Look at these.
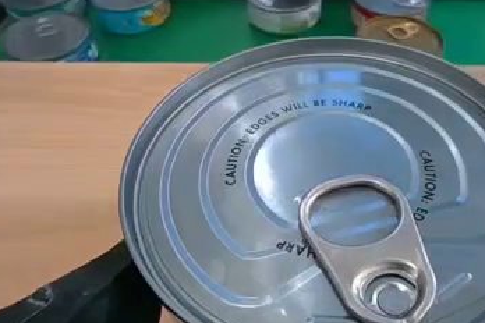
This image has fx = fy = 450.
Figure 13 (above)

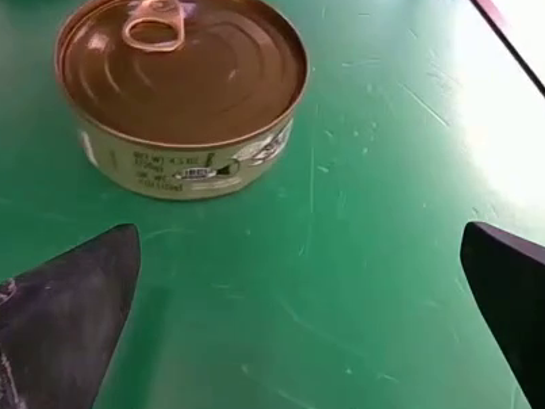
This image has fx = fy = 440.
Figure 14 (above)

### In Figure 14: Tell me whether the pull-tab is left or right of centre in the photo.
left

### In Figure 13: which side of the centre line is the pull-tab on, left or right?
right

